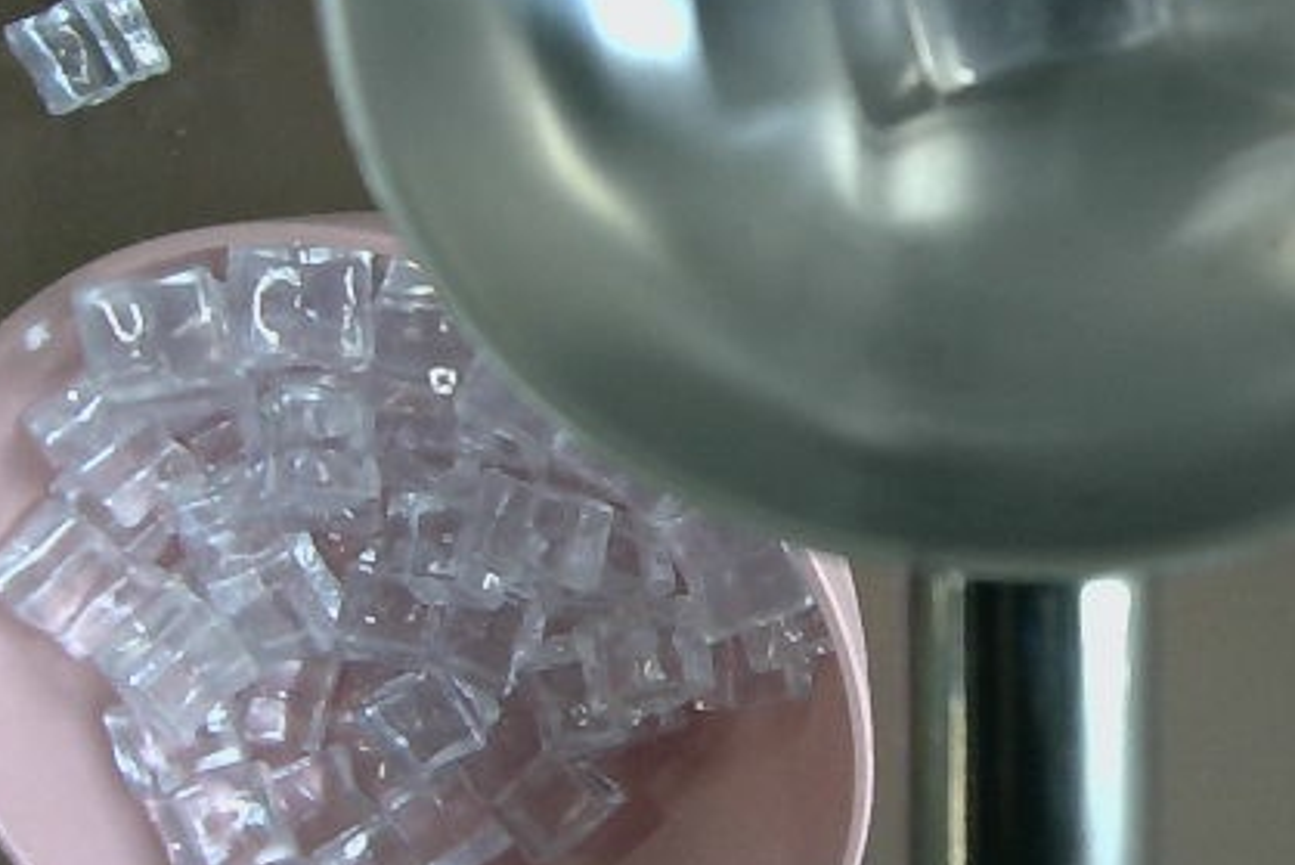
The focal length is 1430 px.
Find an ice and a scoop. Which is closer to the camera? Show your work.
Ice: at (88, 44), depth ≈ 33.9 cm
Scoop: at (1057, 97), depth ≈ 14.9 cm
Depths: 14.9 < 33.9
Closer to the camera: scoop
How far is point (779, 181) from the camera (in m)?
0.148
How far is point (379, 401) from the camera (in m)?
0.291
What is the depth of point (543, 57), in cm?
14.3
